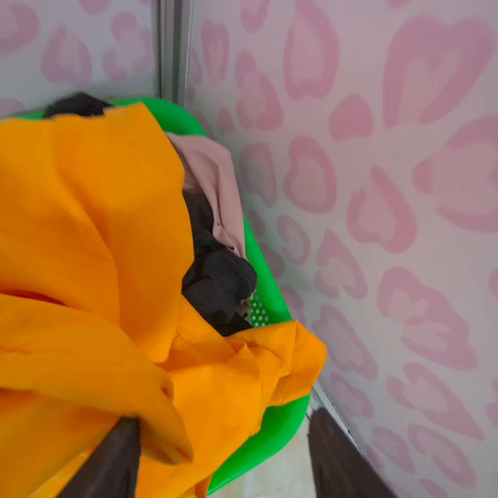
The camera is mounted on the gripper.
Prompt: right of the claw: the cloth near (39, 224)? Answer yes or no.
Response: No.

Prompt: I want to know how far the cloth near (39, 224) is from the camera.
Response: 16.0 centimeters.

